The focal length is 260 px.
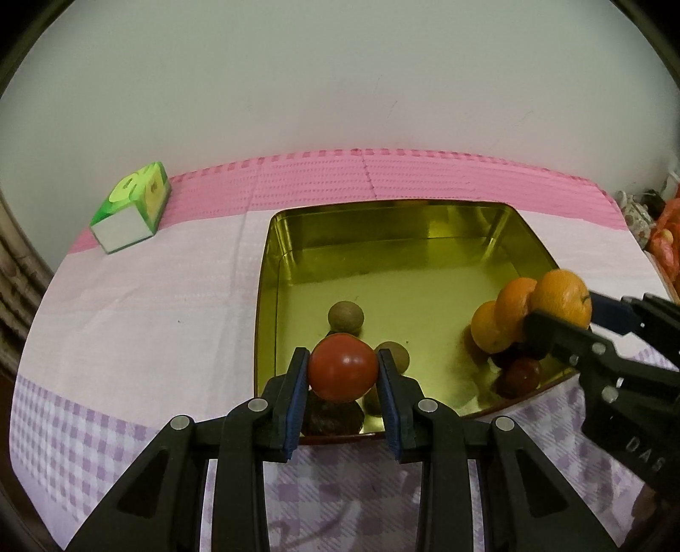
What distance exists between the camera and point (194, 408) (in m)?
0.158

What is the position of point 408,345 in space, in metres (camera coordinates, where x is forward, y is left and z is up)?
(0.188, -0.051, -0.043)

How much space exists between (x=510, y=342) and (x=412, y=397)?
0.341 ft

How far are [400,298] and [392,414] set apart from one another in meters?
0.142

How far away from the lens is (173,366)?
17.7cm

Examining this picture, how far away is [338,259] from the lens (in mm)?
241

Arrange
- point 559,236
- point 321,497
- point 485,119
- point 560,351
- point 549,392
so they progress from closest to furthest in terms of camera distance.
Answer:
1. point 560,351
2. point 321,497
3. point 549,392
4. point 559,236
5. point 485,119

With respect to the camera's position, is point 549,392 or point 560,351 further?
point 549,392

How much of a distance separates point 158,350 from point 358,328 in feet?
0.575

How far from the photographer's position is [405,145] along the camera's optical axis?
1.266 ft

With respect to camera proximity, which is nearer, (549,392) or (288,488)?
(288,488)

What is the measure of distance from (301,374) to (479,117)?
478 mm

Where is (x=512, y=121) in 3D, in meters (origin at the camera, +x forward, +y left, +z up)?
(0.327, -0.314, 0.304)

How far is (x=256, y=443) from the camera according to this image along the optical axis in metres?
0.065

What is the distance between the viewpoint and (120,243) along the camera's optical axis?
0.877 ft

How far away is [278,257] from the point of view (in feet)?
0.716

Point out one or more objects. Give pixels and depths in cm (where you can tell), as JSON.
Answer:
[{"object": "glossy red tomato", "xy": [342, 367], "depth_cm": 10.2}, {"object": "gold tin", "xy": [271, 272]}]

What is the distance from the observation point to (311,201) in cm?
30.5
